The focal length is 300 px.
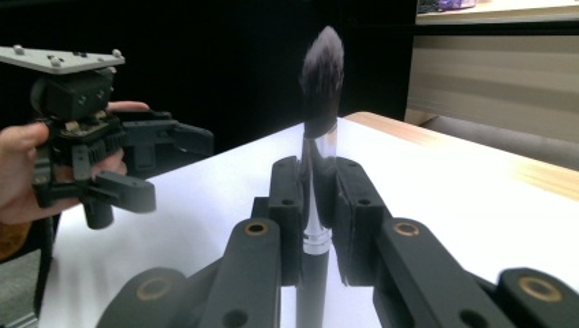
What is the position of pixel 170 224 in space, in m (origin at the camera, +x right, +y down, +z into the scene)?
(-0.149, 0.077, 0.371)

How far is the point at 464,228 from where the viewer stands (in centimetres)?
29.3

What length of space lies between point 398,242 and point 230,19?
1.092m

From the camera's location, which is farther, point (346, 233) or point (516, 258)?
point (516, 258)

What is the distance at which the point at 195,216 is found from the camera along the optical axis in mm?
378

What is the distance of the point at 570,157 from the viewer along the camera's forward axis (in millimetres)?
1316

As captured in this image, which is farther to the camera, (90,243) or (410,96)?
(410,96)

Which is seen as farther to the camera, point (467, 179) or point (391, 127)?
point (391, 127)

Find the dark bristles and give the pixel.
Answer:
[322,69]

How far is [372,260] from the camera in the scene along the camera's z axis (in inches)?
3.03

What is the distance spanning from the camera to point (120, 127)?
0.877ft

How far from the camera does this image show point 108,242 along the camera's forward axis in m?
0.359

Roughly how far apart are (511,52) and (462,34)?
15.58 inches

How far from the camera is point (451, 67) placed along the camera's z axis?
1.437 metres

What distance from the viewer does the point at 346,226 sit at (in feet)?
0.254

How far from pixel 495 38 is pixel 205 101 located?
1.216 meters

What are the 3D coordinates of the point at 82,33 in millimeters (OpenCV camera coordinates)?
(-557, -350, 794)

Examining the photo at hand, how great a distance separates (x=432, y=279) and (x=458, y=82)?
165.1 cm
